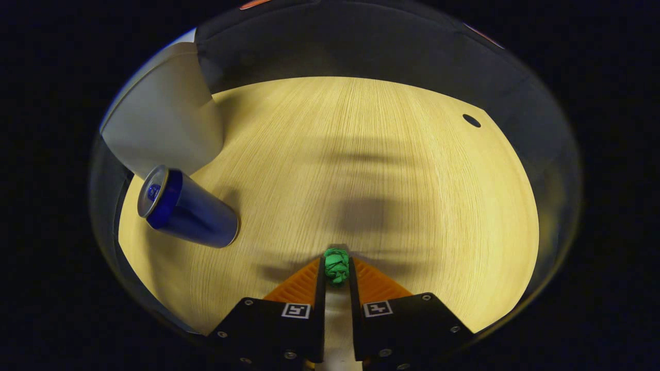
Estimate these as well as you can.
From where the picture was taken, the surface at (395, 208) is about 6.7 in away.
From where the picture was taken, the surface at (304, 278) is about 3.9 in away.
From where the picture was taken, the surface at (333, 226) is about 6.5 in away.
From where the picture was taken, the surface at (247, 230) is about 6.6 in away.
From where the picture was taken, the surface at (389, 103) is about 10.4 in away.
From where the picture was taken, the surface at (282, 102) is about 11.3 in away.
The distance between the lens and the surface at (200, 257) is 5.9 in.
Taking depth into account, the surface at (395, 208) and the surface at (282, 102) are 12.1 in apart.
